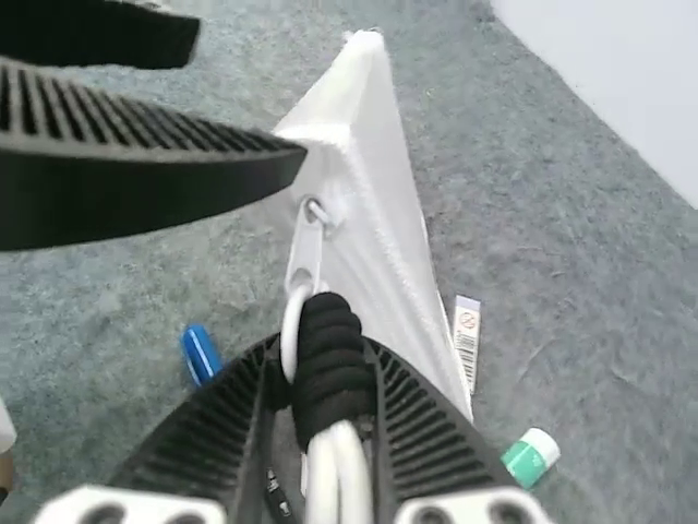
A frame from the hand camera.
Check if the spot at 15,448 is closer to camera than the spot at 486,417. Return a boolean.
Answer: True
Check if the spot at 3,478 is closer to camera than the spot at 554,326. Return a boolean.
Answer: True
Check if the spot at 422,399 is closer to camera than the spot at 625,293. Return a boolean.
Answer: True
What distance is the spot at 579,193 from the camera at?
Answer: 0.390 m
